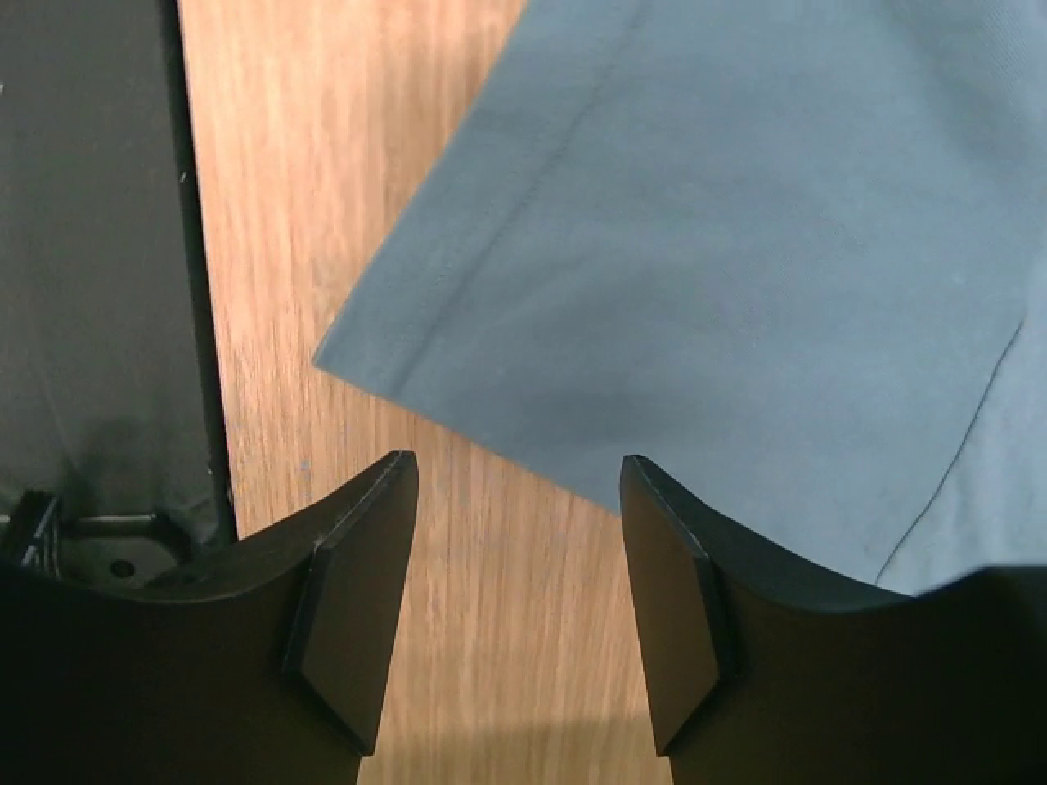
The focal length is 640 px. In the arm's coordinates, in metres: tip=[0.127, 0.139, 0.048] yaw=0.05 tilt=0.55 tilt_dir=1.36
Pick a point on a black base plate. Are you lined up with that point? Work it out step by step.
Black base plate: pixel (82, 246)
Going straight down, the gripper lands at: (495, 410)
Offset right in the picture ≈ -0.099 m
Offset up in the picture ≈ 0.048 m
Picture right, in the arm's axes = (cos(yaw), sin(yaw)) = (cos(0.05), sin(0.05)) = (0.999, 0.050)
Picture up, in the arm's axes = (-sin(yaw), cos(yaw)) = (-0.050, 0.999)
Move = offset right × picture right + offset up × picture up = -0.099 × (0.999, 0.050) + 0.048 × (-0.050, 0.999) = (-0.101, 0.043) m
Target = tip + move = (0.127, 0.139) + (-0.101, 0.043) = (0.026, 0.182) m
Length of the move = √((-0.101)² + 0.043²) = 0.110 m
Lined up (within 0.02 m)? 0.110 ≥ 0.02, so no
